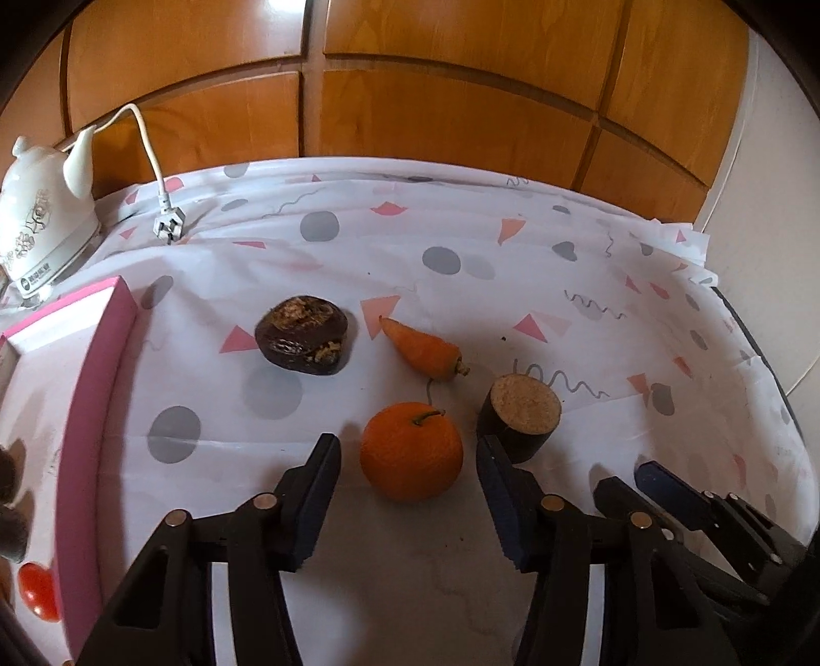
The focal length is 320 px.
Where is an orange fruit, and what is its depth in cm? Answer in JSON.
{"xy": [411, 454], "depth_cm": 10.4}
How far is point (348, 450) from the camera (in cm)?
13.1
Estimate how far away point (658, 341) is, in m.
0.222
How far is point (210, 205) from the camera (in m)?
0.272
